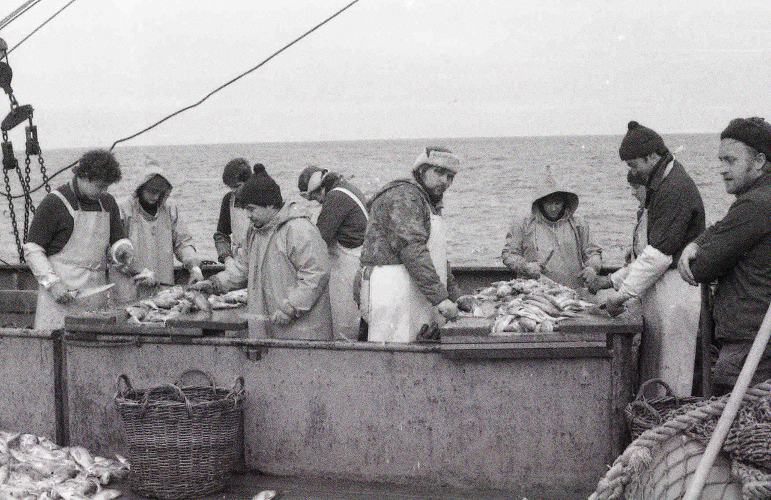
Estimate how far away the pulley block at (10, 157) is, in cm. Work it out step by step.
Edges: (7, 141), (10, 169)
Actual span ~ 31.5 cm
Apparent span = sqrt((10 - 7)**2 + (169 - 141)**2) = 28 px
Focal length ~ 910 px
Depth = focal length * actual span / apparent span = 910 * 31.5 / 28 = 1023.8 cm
